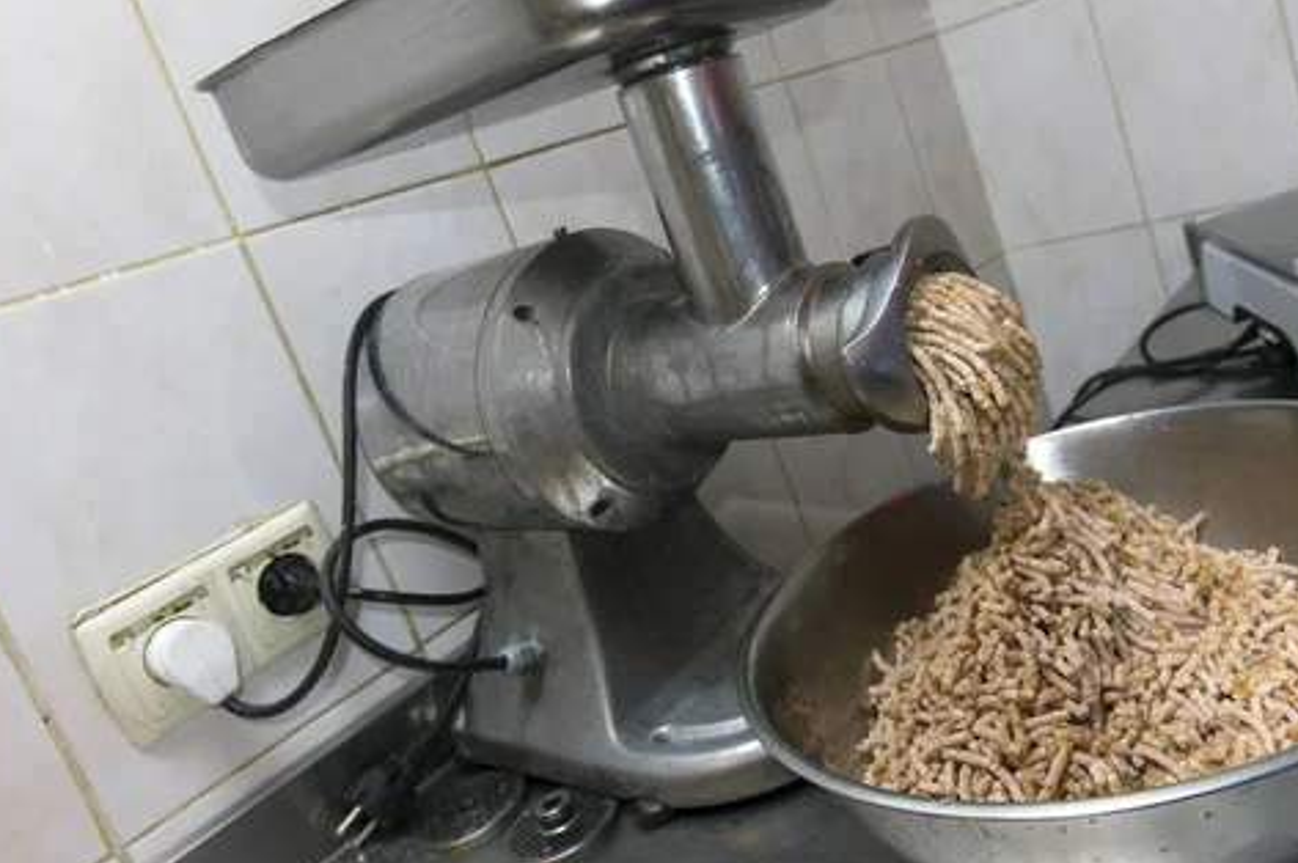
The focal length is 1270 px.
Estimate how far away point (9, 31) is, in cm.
69.3
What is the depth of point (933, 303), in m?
0.61
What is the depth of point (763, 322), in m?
0.65
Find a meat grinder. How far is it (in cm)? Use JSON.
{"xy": [600, 314], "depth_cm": 70.5}
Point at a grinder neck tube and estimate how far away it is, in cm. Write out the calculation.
Location: (713, 182)
Endpoints: (677, 61), (749, 311)
Apparent size = √((749 - 677)² + (311 - 61)²) = 260 px
Physical size ≈ 13.6 cm
Depth = focal length × physical size / apparent size = 1270 × 13.6 / 260 = 66.4 cm
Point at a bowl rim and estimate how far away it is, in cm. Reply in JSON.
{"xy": [1205, 781], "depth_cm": 47.0}
